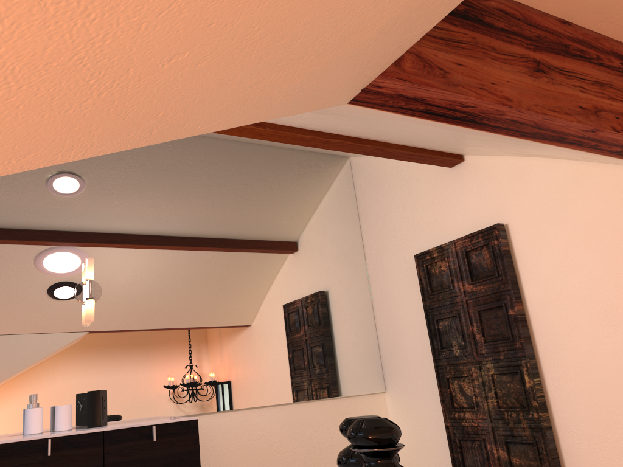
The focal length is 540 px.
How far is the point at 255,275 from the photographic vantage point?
327cm

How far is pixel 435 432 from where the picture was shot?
10.2 ft

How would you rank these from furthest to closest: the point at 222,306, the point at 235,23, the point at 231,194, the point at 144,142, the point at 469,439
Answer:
1. the point at 231,194
2. the point at 222,306
3. the point at 469,439
4. the point at 144,142
5. the point at 235,23

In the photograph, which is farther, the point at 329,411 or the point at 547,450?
the point at 329,411

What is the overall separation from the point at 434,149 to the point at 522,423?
1.41 m

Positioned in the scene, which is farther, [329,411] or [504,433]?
[329,411]

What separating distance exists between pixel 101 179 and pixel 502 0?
2.28m

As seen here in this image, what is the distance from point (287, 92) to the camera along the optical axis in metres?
0.85

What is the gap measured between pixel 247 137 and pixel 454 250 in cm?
127

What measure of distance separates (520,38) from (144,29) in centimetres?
130

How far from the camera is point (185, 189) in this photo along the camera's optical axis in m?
3.22

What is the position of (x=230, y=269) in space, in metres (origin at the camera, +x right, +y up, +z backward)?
(-0.48, -0.08, -3.20)

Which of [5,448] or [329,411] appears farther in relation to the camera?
[329,411]

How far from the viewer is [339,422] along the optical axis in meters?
3.29

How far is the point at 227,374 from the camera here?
9.88ft

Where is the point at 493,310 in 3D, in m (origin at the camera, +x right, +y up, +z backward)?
(0.90, -0.27, -2.67)

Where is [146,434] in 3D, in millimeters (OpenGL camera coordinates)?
(-732, -796, -2390)

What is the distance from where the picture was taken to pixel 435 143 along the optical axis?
246cm

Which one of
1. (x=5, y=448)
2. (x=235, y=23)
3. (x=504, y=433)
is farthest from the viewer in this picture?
(x=504, y=433)

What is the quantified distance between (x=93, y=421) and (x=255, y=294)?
1153 millimetres

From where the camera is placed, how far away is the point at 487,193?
9.21 ft

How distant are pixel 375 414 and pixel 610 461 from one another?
4.83 ft

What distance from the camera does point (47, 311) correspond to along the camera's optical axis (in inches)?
104
